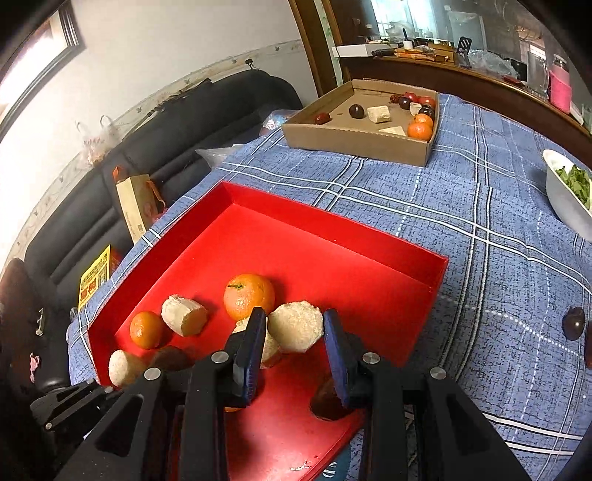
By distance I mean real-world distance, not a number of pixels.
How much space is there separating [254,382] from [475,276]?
0.170 m

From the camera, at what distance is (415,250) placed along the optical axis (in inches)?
5.10

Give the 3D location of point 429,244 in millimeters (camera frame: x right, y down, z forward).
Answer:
(115, -9, 165)

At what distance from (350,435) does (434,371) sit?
48 millimetres

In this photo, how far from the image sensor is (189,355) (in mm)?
156

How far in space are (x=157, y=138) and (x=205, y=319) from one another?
1012mm

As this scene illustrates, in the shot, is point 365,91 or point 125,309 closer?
point 125,309

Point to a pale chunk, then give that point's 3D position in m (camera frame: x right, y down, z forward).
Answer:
(294, 331), at (0.001, 0.039, 0.111)

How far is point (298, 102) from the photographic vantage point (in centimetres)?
105.9

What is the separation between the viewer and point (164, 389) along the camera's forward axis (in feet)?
0.200

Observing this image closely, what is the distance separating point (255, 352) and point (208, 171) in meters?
0.977

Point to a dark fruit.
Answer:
[574, 323]

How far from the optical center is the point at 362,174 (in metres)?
0.235

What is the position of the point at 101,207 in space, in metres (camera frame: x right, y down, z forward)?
(-0.874, -0.220, 0.752)

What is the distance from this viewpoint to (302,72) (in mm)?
1017

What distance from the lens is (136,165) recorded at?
0.782m

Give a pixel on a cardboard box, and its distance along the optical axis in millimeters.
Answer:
(355, 144), 250 millimeters

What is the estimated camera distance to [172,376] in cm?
6.9

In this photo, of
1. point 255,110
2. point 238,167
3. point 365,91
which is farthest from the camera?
point 255,110

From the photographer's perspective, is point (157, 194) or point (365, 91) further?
point (157, 194)
